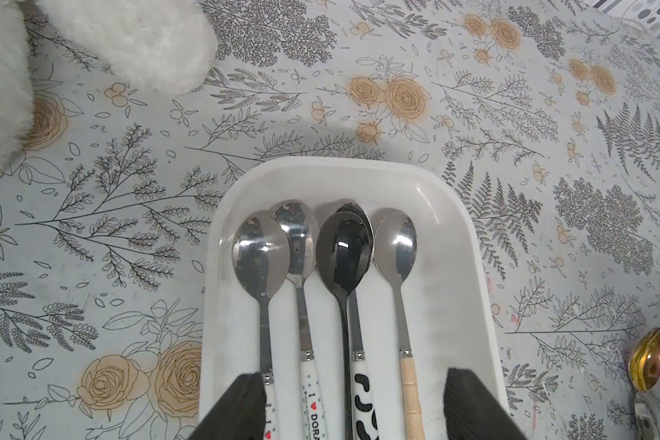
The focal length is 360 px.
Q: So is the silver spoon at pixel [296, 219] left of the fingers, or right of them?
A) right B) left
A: B
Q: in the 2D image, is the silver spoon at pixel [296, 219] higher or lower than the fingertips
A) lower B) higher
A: B
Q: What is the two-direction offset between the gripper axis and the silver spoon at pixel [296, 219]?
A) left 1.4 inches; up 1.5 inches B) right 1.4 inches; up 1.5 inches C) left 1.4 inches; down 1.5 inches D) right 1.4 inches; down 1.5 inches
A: C
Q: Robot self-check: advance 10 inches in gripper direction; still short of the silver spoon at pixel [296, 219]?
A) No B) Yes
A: A
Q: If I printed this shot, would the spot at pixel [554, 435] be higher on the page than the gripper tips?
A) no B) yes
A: A
